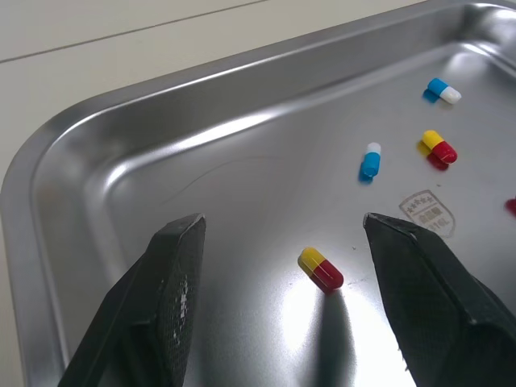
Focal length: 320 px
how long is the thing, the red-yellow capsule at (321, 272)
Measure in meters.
0.018 m.
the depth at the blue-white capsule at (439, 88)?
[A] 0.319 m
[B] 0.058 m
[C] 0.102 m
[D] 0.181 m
D
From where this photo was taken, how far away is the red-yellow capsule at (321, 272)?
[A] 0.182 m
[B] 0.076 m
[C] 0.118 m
C
